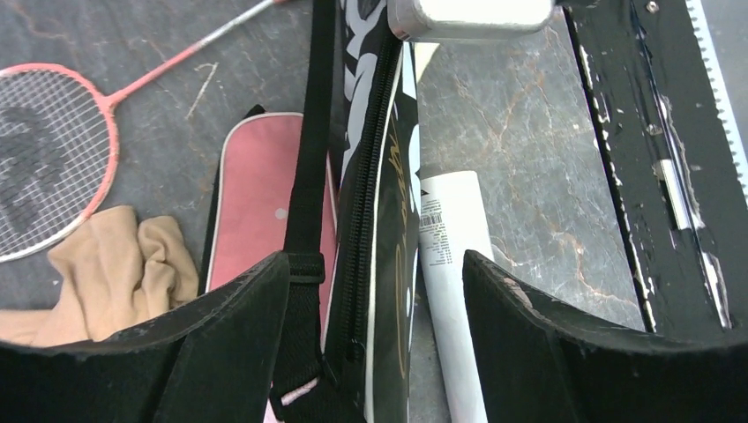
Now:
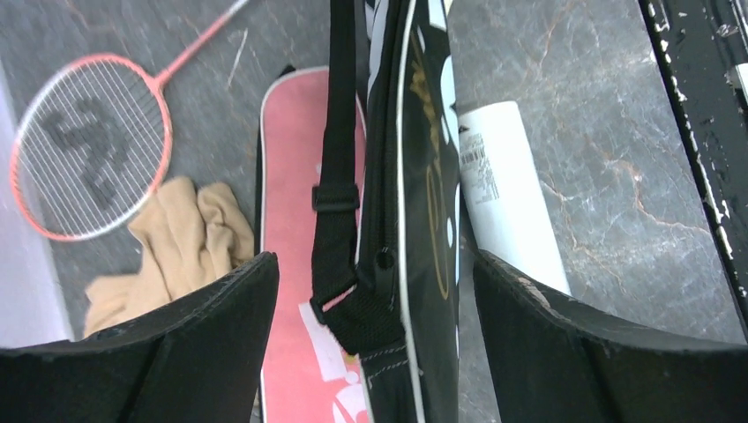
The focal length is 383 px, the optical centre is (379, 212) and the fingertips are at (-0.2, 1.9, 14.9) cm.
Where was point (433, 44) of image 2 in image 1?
[405, 110]
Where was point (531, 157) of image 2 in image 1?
[486, 222]
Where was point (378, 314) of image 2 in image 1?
[342, 411]
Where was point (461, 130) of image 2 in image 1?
[422, 194]
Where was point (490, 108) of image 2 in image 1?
[452, 176]
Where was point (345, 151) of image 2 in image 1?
[314, 216]
